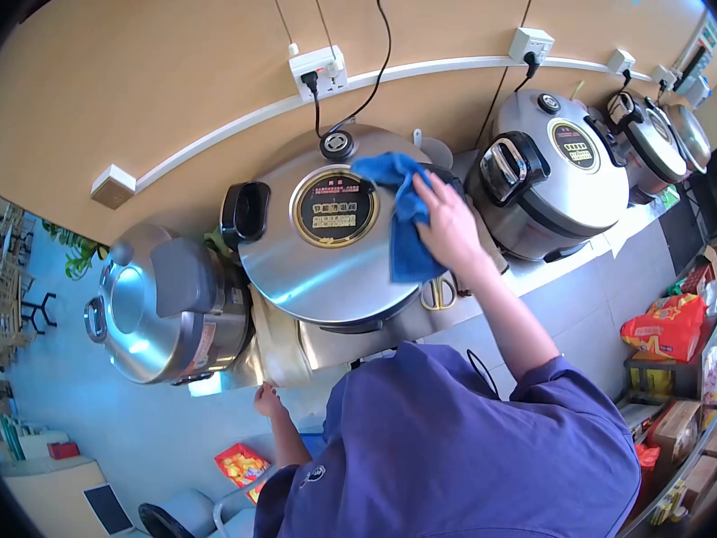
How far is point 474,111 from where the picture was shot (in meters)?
0.627

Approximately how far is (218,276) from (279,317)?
23.3 cm

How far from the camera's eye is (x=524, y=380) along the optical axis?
0.345 m

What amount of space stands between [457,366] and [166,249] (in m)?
0.611

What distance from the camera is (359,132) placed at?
536mm

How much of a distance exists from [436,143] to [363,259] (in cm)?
37.5

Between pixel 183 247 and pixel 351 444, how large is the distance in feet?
1.586

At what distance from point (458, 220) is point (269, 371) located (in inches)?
24.64

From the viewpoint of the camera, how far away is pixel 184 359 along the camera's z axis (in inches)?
19.36

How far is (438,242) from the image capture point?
0.389 meters

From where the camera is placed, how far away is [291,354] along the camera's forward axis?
0.725m

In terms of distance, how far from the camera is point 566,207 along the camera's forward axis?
50.3 cm

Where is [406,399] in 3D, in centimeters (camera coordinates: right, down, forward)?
(6.1, 16.7, 32.3)

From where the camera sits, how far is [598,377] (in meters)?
1.188

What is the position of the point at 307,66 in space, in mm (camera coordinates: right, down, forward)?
(-85, -320, 348)

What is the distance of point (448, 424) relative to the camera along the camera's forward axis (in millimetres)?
236

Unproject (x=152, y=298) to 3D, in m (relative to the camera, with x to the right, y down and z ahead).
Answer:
(-0.428, 0.064, 0.455)
